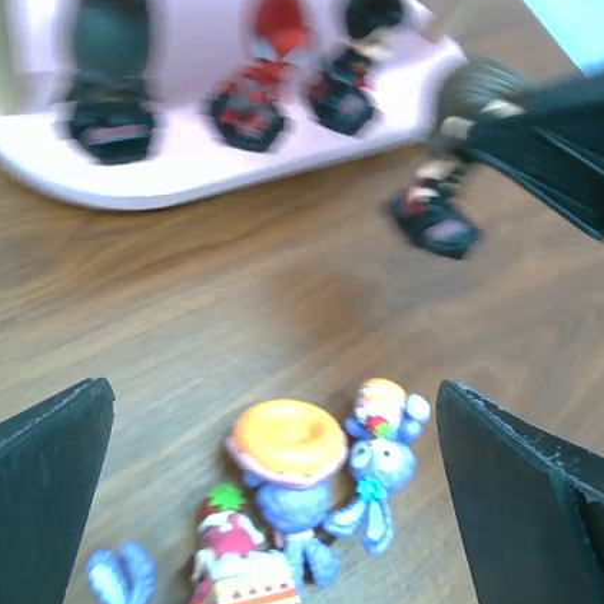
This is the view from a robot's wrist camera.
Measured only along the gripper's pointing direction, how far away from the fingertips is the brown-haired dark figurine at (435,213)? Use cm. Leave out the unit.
15.5

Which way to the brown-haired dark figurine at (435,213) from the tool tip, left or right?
right

